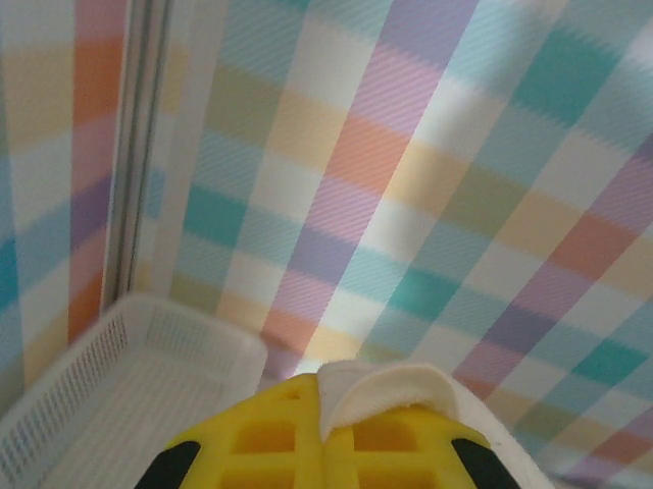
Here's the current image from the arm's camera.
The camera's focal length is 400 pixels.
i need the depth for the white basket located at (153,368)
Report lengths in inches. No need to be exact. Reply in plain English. Approximately 27 inches.
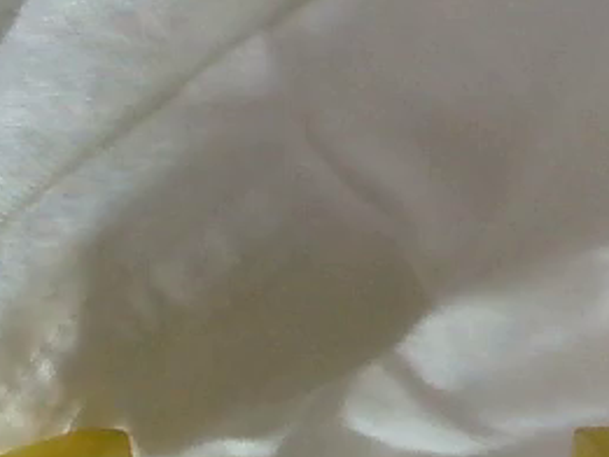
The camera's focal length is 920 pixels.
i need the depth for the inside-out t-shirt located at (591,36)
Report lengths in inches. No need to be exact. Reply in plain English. Approximately 5 inches.
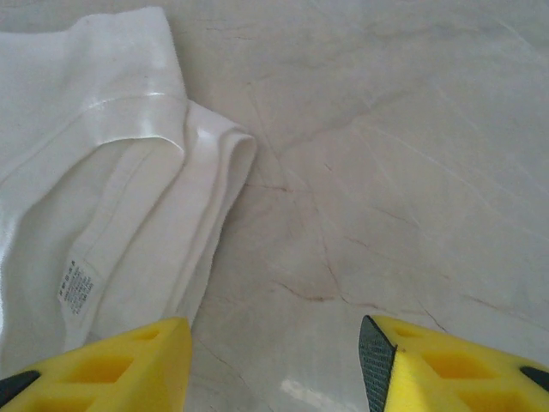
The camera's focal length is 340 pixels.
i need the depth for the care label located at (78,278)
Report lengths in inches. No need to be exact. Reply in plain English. Approximately 7 inches.
